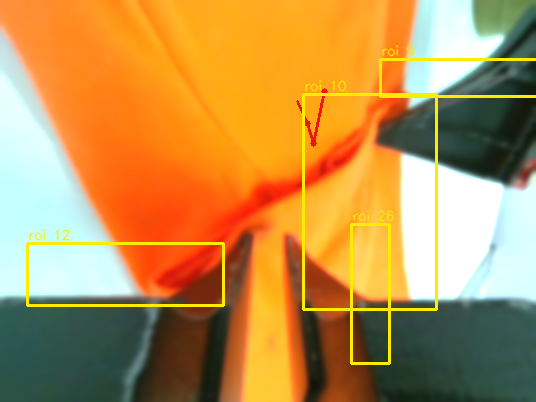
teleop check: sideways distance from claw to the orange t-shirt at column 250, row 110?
left: 0.7 centimetres
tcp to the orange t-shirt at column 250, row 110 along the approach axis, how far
~5.0 centimetres
